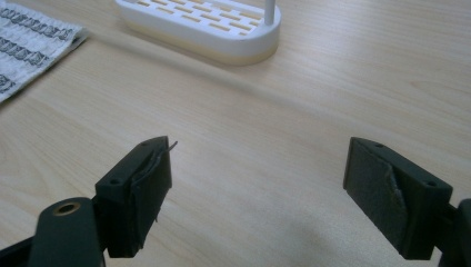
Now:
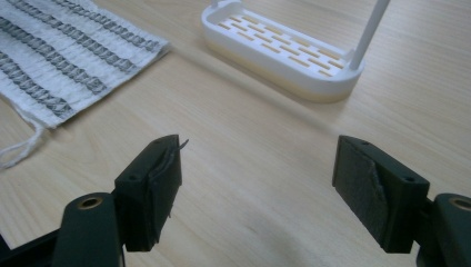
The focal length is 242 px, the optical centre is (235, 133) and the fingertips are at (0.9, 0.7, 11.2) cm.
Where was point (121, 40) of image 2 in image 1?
[32, 33]
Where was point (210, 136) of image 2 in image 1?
[130, 116]
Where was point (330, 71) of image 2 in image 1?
[251, 32]
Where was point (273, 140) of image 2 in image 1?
[196, 110]
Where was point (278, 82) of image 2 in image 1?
[200, 51]
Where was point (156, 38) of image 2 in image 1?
[70, 26]
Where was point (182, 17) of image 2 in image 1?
[102, 1]
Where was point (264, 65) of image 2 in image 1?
[183, 35]
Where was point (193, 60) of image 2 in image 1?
[113, 43]
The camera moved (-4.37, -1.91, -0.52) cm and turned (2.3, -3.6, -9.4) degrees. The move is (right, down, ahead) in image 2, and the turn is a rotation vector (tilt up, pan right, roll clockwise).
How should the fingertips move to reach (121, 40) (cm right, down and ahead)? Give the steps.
Same point in image 1: (32, 33)
Lens distortion: small
With the camera's turn undone = (32, 33) rotated by (-2.3, 3.6, 9.4) degrees = (76, 20)
Parallax in x = 76 - 121 = -45 px
Pixels from centre = 76 - 235 = -159 px
Depth = (focal length * move right - pixels from centre * move ahead) / parallax = (242 * (-4.37) - (-159) * (-0.52)) / (-45) = (-1057.54 - 82.68) / (-45) = -1140.22 / (-45) = 25.3 cm
Right of the camera = (x - centre x) * depth / focal length = (121 - 235) * 25.3 / 242 = -11.9 cm
Down from the camera = (y - centre y) * depth / focal length = (40 - 133) * 25.3 / 242 = -9.7 cm
From the fingertips = (right, down, depth) - fingertips = (-11.9, -9.7, 25.3) - (0.9, 0.7, 11.2) = (-12.8, -10.4, 14.1) cm
Would closing now pinch that exact spot? no
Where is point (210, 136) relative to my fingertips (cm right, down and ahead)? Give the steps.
Same point in image 1: (130, 116)
Lens distortion: small
With the camera's turn undone = (130, 116) rotated by (-2.3, 3.6, 9.4) degrees = (151, 111)
Parallax in x = 151 - 210 = -59 px
Pixels from centre = 151 - 235 = -84 px
Depth = (focal length * move right - pixels from centre * move ahead) / parallax = (242 * (-4.37) - (-84) * (-0.52)) / (-59) = (-1057.54 - 43.68) / (-59) = -1101.22 / (-59) = 18.7 cm
Right of the camera = (x - centre x) * depth / focal length = (210 - 235) * 18.7 / 242 = -1.9 cm
Down from the camera = (y - centre y) * depth / focal length = (136 - 133) * 18.7 / 242 = 0.2 cm
From the fingertips = (right, down, depth) - fingertips = (-1.9, 0.2, 18.7) - (0.9, 0.7, 11.2) = (-2.8, -0.5, 7.5) cm
Would closing now pinch that exact spot? no
